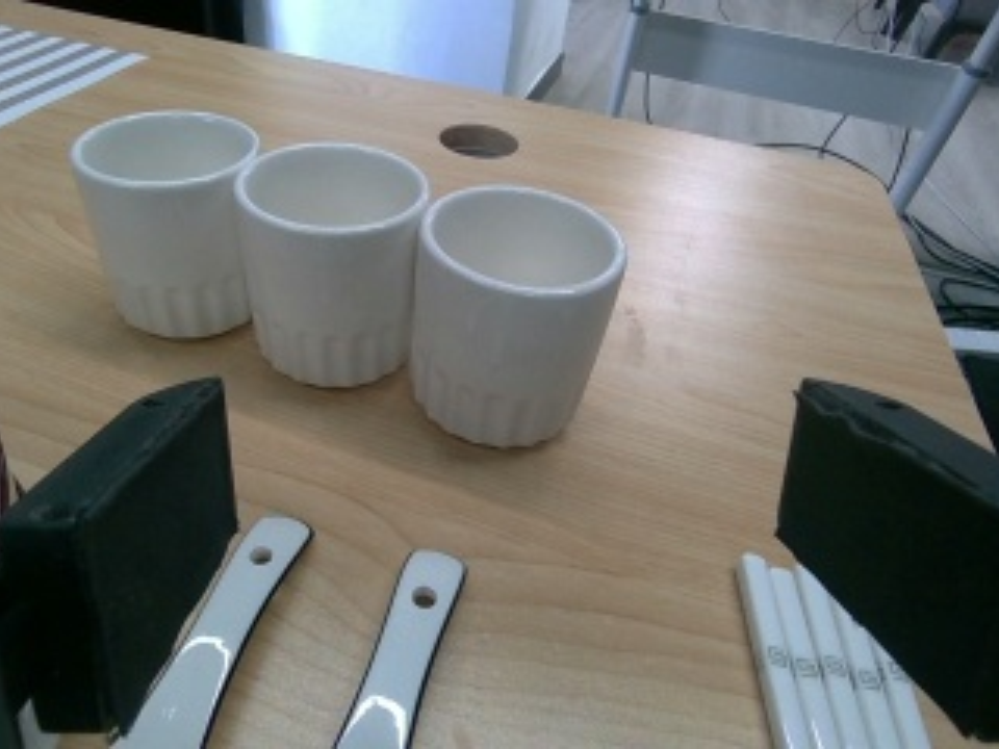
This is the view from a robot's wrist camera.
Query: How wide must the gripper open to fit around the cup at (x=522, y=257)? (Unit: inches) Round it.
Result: 2
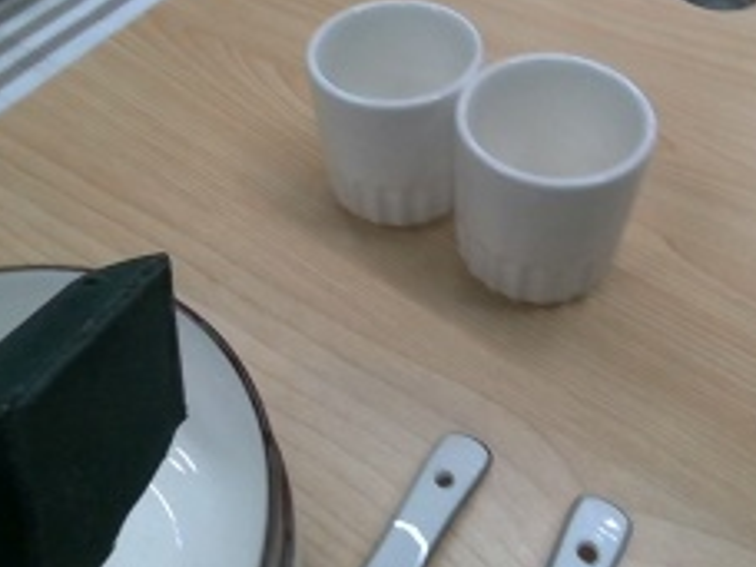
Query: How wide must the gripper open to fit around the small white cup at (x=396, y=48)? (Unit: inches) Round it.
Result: 2
